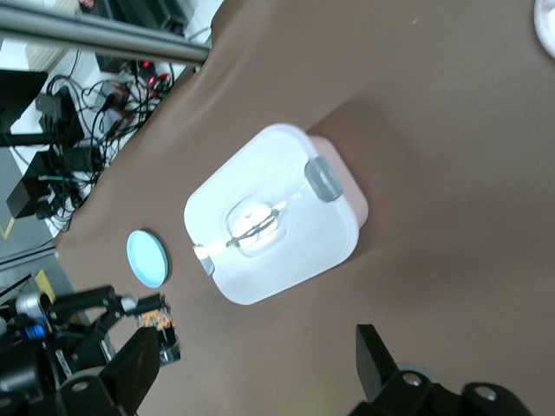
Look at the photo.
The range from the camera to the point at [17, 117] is 39.6 in.
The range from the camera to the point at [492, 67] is 18.5 in.
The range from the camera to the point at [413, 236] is 23.1 in.
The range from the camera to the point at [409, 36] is 20.3 in.
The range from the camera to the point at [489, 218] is 20.3 in.
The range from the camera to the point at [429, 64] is 20.1 in.
